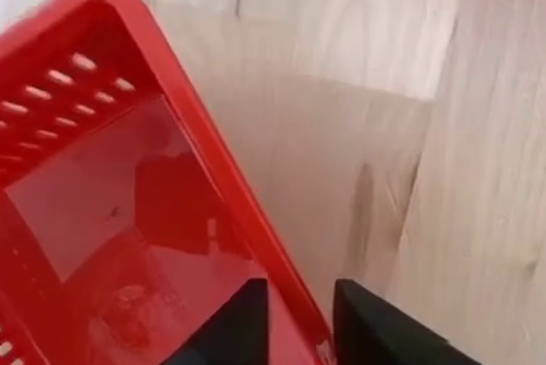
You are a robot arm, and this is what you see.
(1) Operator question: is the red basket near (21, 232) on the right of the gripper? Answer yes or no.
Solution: No
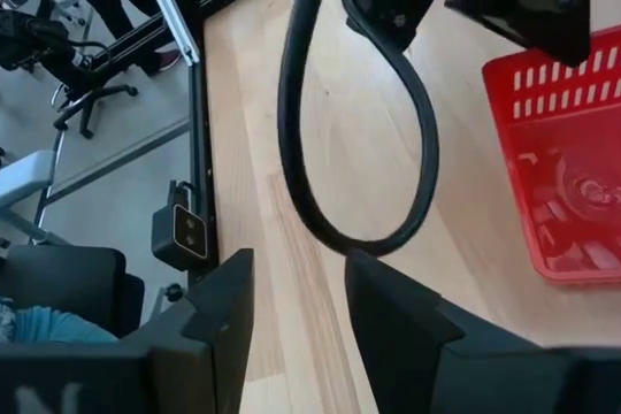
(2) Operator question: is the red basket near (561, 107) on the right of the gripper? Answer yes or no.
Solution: Yes
